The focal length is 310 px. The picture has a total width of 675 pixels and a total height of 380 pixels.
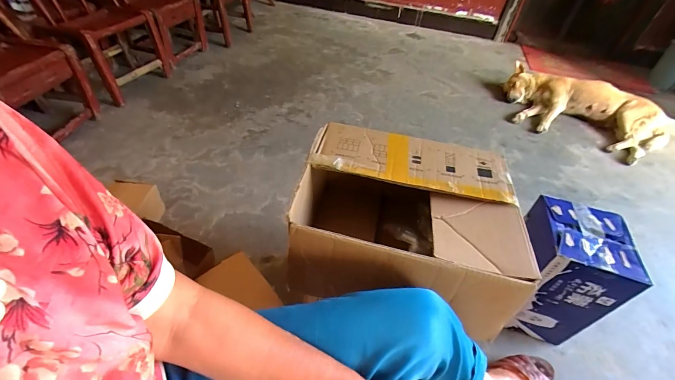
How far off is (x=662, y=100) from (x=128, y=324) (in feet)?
8.917

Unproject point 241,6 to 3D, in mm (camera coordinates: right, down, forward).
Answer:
(-633, -1216, 2080)

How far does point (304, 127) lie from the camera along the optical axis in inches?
55.94

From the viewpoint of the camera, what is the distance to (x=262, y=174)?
1148mm

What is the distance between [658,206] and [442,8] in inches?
66.11

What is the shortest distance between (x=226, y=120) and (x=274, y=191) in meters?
0.473

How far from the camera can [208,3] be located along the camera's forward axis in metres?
1.838

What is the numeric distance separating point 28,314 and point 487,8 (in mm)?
2608

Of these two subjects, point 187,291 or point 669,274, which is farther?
point 669,274

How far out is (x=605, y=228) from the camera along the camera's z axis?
26.19 inches

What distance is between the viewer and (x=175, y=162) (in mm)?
1164

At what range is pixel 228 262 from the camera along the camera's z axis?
76.3 cm

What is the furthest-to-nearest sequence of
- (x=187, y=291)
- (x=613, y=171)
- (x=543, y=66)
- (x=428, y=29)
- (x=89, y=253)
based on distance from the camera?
(x=428, y=29), (x=543, y=66), (x=613, y=171), (x=187, y=291), (x=89, y=253)

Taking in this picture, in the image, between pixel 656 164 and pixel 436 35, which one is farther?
pixel 436 35

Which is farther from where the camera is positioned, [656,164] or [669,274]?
[656,164]

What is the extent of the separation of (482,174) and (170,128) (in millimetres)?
1177

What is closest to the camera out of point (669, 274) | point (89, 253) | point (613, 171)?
point (89, 253)

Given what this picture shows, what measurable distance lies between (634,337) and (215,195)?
4.168 ft

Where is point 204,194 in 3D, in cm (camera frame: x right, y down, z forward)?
(-45.7, 1.4, 107.5)

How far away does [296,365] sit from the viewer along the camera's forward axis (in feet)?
1.075

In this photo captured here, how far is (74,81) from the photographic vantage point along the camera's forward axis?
1195 millimetres

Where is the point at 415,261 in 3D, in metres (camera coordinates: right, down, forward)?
(0.117, 0.107, 0.472)

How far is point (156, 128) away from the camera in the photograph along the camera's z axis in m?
1.244
